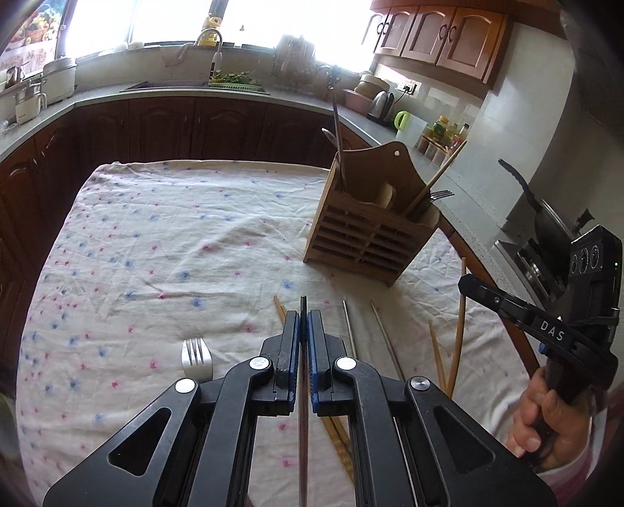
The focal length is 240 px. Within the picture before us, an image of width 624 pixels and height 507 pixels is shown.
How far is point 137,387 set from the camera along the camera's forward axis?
15.7 cm

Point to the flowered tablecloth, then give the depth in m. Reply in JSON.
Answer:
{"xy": [156, 242], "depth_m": 0.279}

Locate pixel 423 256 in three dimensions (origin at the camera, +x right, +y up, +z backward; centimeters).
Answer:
(24.4, 0.0, -43.2)

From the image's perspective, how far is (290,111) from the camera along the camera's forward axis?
3.450 feet

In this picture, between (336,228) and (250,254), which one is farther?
(250,254)

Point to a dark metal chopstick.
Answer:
(302, 389)

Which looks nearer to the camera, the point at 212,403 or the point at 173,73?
the point at 212,403

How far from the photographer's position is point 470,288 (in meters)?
0.16

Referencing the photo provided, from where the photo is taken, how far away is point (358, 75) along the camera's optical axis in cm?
137.1

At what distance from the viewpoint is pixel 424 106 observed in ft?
3.71

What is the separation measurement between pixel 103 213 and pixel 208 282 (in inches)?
8.85

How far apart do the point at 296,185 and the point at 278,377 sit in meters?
0.44

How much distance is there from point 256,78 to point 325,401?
171.5 centimetres

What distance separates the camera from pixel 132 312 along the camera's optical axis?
0.20 meters

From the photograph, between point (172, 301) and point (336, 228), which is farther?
point (336, 228)

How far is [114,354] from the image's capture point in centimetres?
16.8

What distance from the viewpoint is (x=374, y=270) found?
327 millimetres

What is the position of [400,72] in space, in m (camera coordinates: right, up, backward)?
(0.731, 1.338, -1.265)

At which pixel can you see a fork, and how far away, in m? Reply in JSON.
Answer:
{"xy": [197, 357], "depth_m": 0.193}

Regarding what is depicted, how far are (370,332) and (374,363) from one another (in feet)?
0.13
